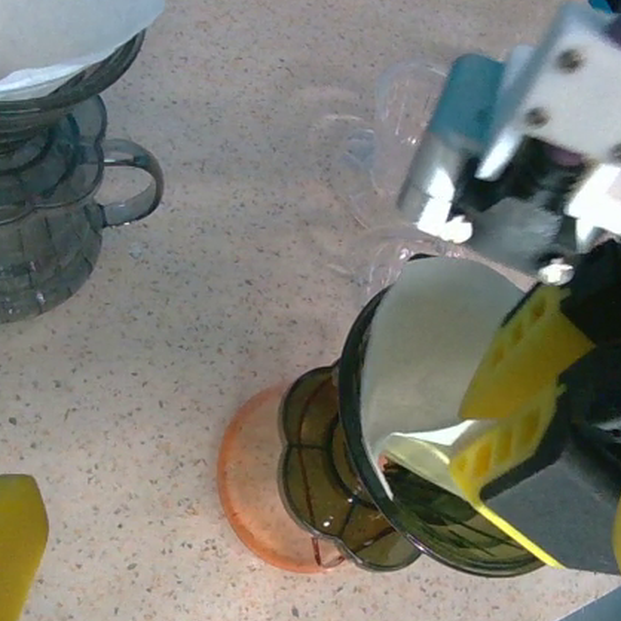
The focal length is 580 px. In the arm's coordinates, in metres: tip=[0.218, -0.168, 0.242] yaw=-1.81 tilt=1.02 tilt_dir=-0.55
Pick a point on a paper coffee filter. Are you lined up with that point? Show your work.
Paper coffee filter: at (3, 20)
Spot straight below the gripper: (115, 564)
Offset right in the picture ≈ -0.090 m
Offset up in the picture ≈ 0.179 m
Picture right, in the arm's axes = (cos(yaw), sin(yaw)) = (cos(-1.81), sin(-1.81)) = (-0.237, -0.972)
Picture up, in the arm's axes = (-sin(yaw), cos(yaw)) = (0.972, -0.237)
Move = offset right × picture right + offset up × picture up = -0.090 × (-0.237, -0.972) + 0.179 × (0.972, -0.237) = (0.195, 0.045) m
Goal = tip + move = (0.218, -0.168) + (0.195, 0.045) = (0.413, -0.123) m
Length of the move = √(0.195² + 0.045²) = 0.200 m
Lined up (within 0.02 m)? 0.200 ≥ 0.02, so no
